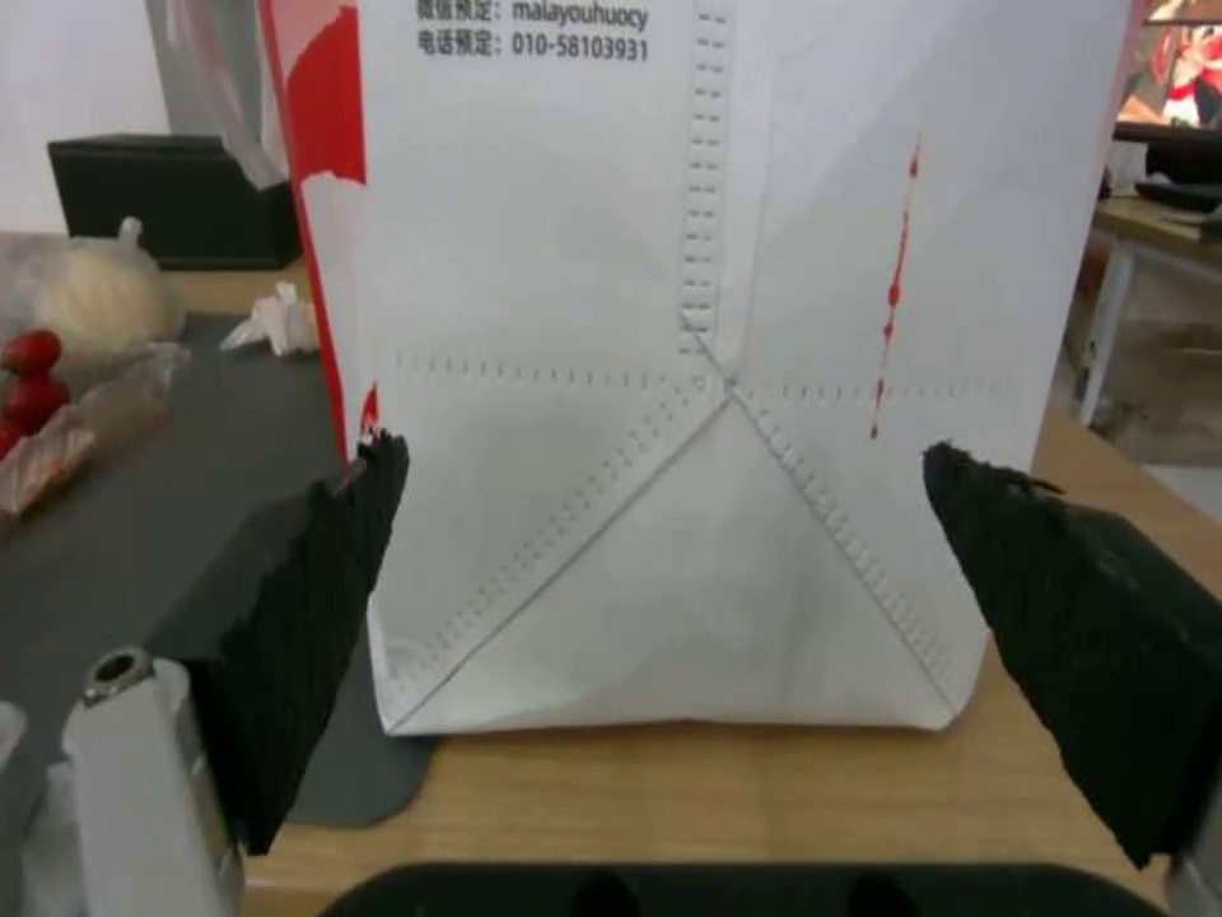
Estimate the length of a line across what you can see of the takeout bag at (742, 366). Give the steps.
Actual span ≈ 21.2 cm
Endpoints: (329, 366), (1052, 366)
Span in pixels = 1052 - 329 = 723 px
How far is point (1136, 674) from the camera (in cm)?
8.1
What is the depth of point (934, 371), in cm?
17.0
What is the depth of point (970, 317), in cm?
16.8
